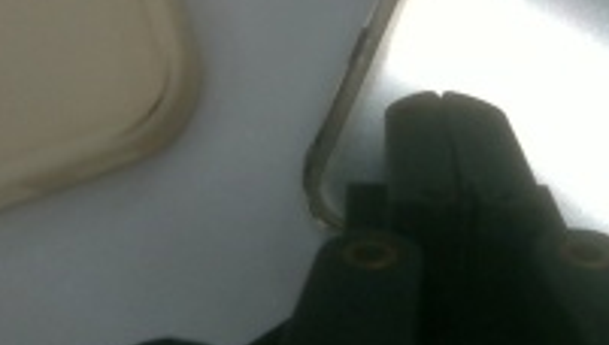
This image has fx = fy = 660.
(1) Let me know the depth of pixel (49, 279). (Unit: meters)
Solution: I'd estimate 0.127 m.
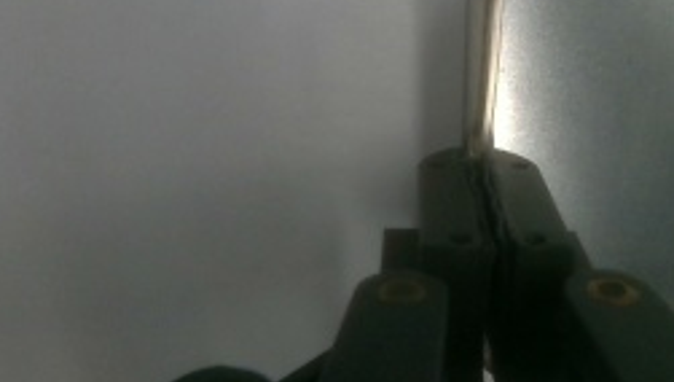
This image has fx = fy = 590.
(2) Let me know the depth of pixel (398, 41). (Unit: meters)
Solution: I'd estimate 0.110 m.
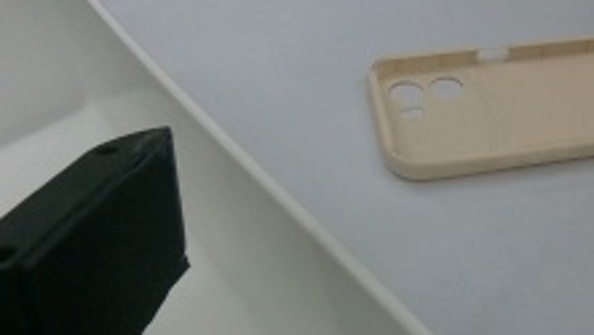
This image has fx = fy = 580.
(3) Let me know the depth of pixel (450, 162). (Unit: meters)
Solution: I'd estimate 0.243 m.
